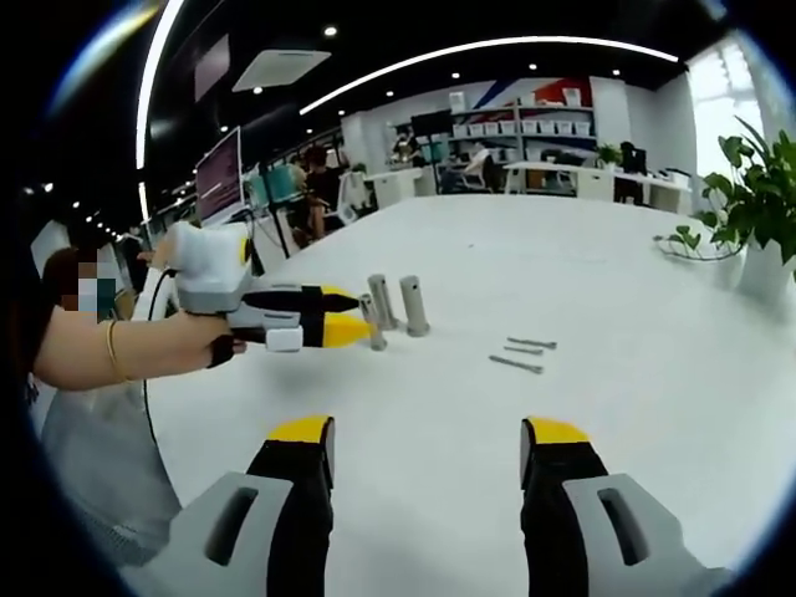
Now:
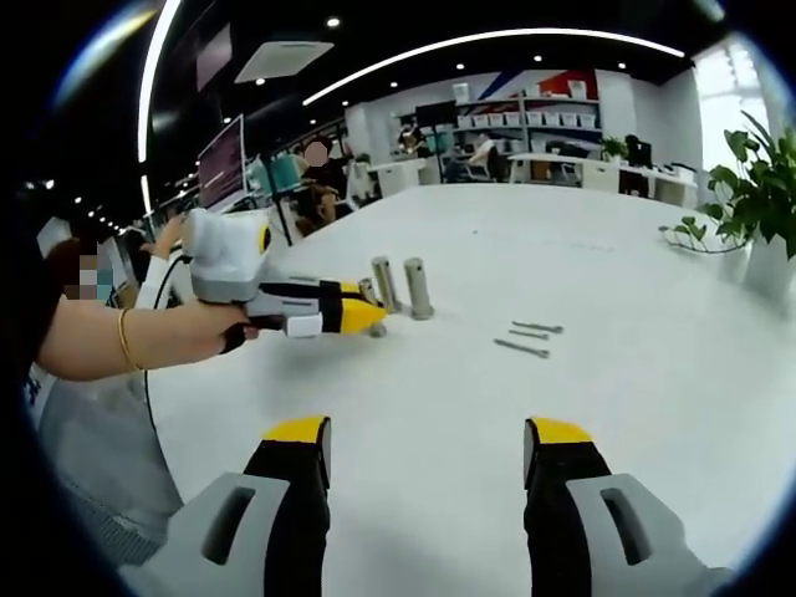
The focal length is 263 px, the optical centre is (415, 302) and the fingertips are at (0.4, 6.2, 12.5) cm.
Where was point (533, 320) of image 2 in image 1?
[528, 337]
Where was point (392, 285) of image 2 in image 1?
[388, 302]
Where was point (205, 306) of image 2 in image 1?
[191, 317]
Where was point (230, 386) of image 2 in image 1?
[227, 398]
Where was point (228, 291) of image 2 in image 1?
[212, 302]
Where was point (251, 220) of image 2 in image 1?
[232, 233]
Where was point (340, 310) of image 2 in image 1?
[321, 324]
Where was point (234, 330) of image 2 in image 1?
[220, 342]
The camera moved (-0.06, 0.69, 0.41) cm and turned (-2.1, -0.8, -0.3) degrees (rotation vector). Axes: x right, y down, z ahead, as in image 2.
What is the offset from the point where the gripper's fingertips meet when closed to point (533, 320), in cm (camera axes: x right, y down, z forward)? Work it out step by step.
In image 1: (528, 337)
Lens distortion: small
With the camera's turn undone = (528, 337) rotated by (2.1, 0.8, 0.3) degrees = (532, 328)
Disparity in y = 328 - 320 = 8 px, too small to triangulate
Depth ≈ 24.9 cm
Right of the camera ≈ 12.1 cm
Down from the camera ≈ 1.8 cm
Offset = (right, down, depth) - fingertips = (12.1, 1.8, 24.9) - (0.4, 6.2, 12.5) = (11.7, -4.4, 12.4) cm
Would closing now pinch that exact spot? no
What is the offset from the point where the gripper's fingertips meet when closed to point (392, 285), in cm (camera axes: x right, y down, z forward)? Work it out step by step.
In image 1: (388, 302)
Lens distortion: small
With the camera's turn undone = (388, 302) rotated by (2.1, 0.8, 0.3) degrees = (392, 292)
Disparity in y = 292 - 285 = 7 px, too small to triangulate
Depth ≈ 28.9 cm
Right of the camera = (x - centre x) × depth / focal length = (392 - 415) × 28.9 / 263 = -2.5 cm
Down from the camera = (y - centre y) × depth / focal length = (285 - 302) × 28.9 / 263 = -1.9 cm
Offset = (right, down, depth) - fingertips = (-2.5, -1.9, 28.9) - (0.4, 6.2, 12.5) = (-2.9, -8.1, 16.4) cm
Would closing now pinch that exact spot? no
